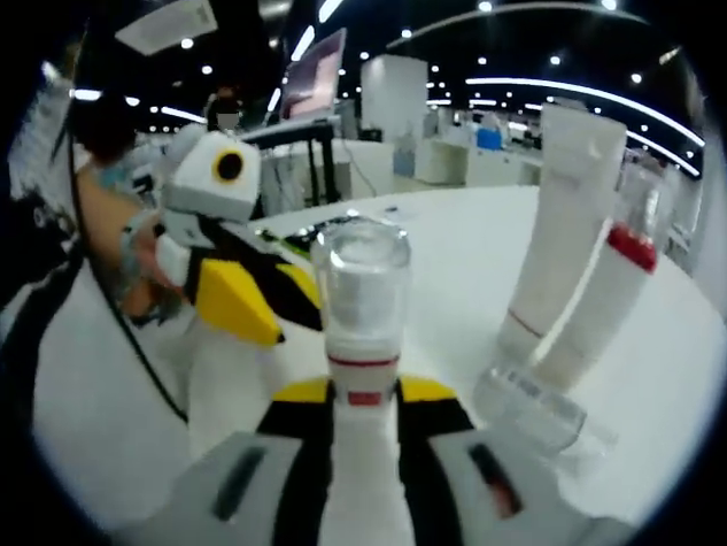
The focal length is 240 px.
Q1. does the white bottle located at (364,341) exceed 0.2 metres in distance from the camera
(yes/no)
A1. no

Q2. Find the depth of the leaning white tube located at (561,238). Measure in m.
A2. 0.109

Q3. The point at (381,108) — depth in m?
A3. 3.305

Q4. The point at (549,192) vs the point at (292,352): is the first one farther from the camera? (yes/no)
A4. no

